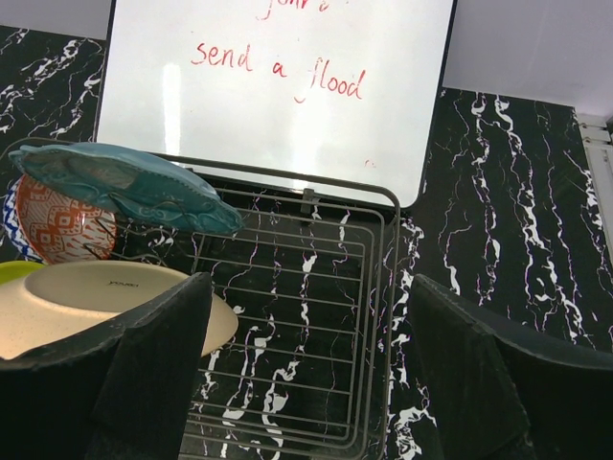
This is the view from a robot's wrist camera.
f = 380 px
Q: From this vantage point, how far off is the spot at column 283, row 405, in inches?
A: 15.2
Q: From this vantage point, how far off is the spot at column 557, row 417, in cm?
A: 5.9
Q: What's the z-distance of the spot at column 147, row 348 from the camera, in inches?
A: 3.6
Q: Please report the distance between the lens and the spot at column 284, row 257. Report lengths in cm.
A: 46.0
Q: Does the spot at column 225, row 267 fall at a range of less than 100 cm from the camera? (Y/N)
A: Y.
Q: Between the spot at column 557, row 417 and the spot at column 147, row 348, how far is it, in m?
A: 0.086
